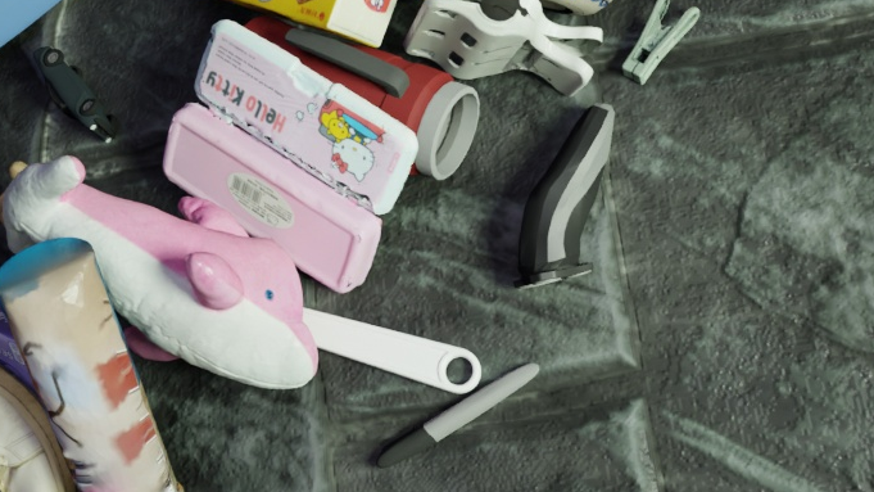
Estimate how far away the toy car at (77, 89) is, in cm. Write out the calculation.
Edges: (38, 47), (107, 141)
Real size across the view ≈ 10.5 cm
Apparent size = √((107 - 38)² + (141 - 47)²) = 117 px
Focal length ≈ 1180 px
Depth = focal length · real size / apparent size = 1180 · 10.5 / 117 = 105.9 cm
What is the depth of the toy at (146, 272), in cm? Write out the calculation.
Edges: (2, 222), (308, 327)
Real size across the view ≈ 24.4 cm
Apparent size = √((308 - 2)² + (327 - 222)²) = 324 px
Depth = focal length · real size / apparent size = 1180 · 24.4 / 324 = 88.9 cm
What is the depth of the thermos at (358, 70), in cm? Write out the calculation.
Edges: (260, 16), (447, 178)
Real size across the view ≈ 19.8 cm
Apparent size = √((447 - 260)² + (178 - 16)²) = 247 px
Depth = focal length · real size / apparent size = 1180 · 19.8 / 247 = 94.6 cm
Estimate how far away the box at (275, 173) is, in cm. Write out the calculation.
Edges: (175, 115), (378, 242)
Real size across the view ≈ 18.8 cm
Apparent size = √((378 - 175)² + (242 - 115)²) = 239 px
Depth = focal length · real size / apparent size = 1180 · 18.8 / 239 = 92.8 cm
